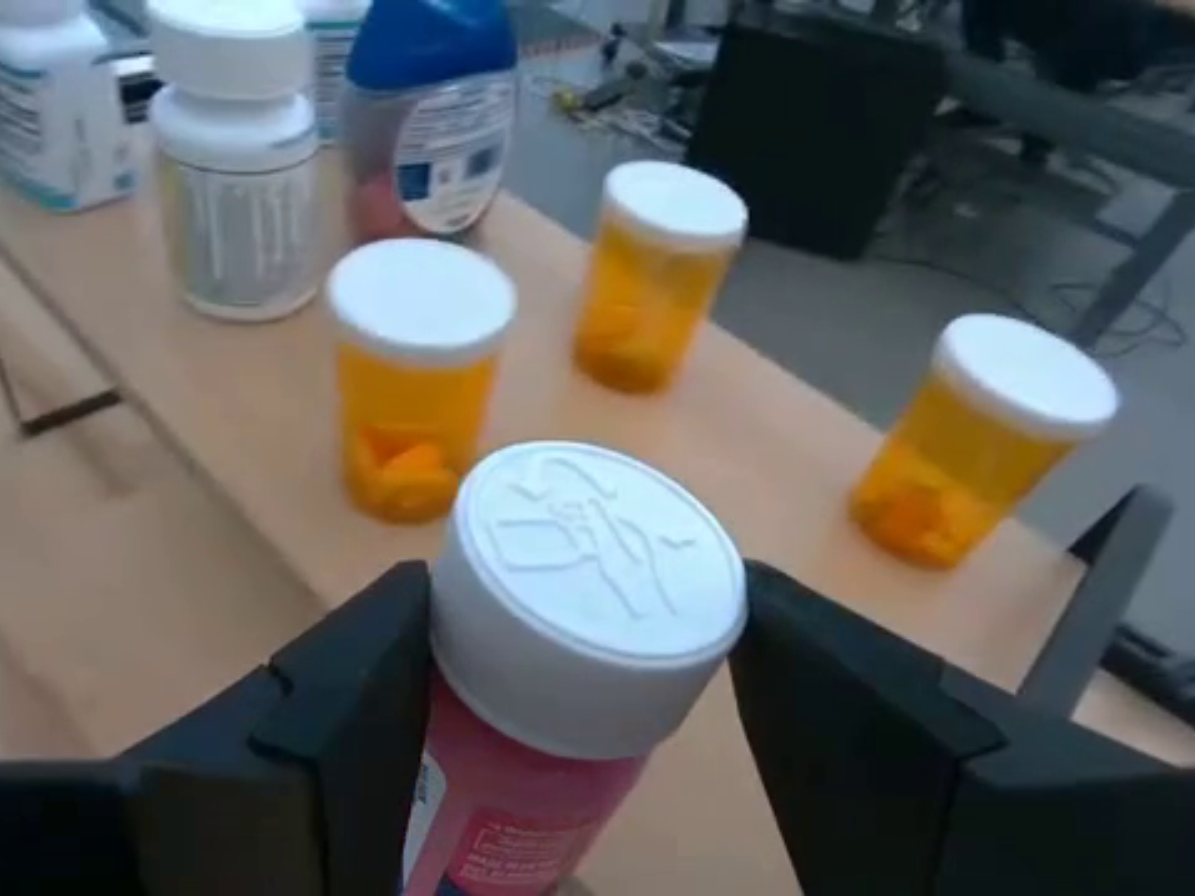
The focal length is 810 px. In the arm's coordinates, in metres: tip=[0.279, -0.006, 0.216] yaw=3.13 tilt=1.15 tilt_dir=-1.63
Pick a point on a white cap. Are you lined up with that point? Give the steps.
White cap: pixel (586, 606)
Spot straight below the gripper: (588, 590)
Gap right in the image ≈ -0.004 m
Gap up in the image ≈ -0.012 m
Image right, in the arm's axes = (cos(yaw), sin(yaw)) = (cos(3.13), sin(3.13)) = (-1.000, 0.012)
Image up, in the arm's axes = (-sin(yaw), cos(yaw)) = (-0.012, -1.000)
Move = gap right * image right + gap up * image up = -0.004 * (-1.000, 0.012) + (-0.012) * (-0.012, -1.000) = (0.004, 0.012) m
Goal = tip + move = (0.279, -0.006) + (0.004, 0.012) = (0.283, 0.006) m
Distance to move = sqrt(0.004^2 + 0.012^2) = 0.013 m
Lined up (within 0.02 m)? 0.013 < 0.02, so yes
